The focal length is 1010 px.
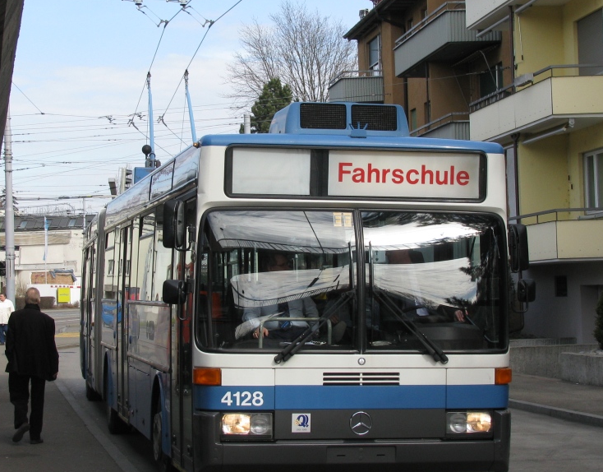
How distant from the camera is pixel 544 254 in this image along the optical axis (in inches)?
935

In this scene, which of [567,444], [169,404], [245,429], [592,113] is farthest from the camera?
[592,113]

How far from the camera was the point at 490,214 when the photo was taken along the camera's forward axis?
7774 mm

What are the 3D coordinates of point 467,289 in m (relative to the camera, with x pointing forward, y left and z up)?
(7.54, -1.24, -0.40)

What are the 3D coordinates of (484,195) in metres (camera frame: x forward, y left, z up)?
(7.76, -1.40, 0.31)

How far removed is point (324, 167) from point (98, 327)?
7924 millimetres

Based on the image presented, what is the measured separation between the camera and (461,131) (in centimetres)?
2984

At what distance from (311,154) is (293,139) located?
0.18m

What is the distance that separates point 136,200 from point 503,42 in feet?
64.8

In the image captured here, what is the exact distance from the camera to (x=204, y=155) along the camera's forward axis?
24.4 ft

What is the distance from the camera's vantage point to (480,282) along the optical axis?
7.59 m

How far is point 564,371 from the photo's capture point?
19795 millimetres

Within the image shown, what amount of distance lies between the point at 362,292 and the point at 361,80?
32.8m

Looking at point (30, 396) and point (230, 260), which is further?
point (30, 396)

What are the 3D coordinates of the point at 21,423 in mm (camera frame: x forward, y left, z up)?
(12117, 3396, -2269)

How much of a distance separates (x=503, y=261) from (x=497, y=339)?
23.1 inches

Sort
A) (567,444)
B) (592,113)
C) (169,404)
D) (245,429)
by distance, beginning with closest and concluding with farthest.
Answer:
(245,429) < (169,404) < (567,444) < (592,113)

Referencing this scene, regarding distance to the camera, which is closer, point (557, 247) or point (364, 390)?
point (364, 390)

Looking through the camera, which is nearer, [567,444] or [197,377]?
[197,377]

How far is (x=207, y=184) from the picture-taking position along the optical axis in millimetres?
7357

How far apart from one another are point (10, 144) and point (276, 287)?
25964 mm

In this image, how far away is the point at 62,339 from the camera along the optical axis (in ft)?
127

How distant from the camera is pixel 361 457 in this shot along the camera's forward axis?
283 inches
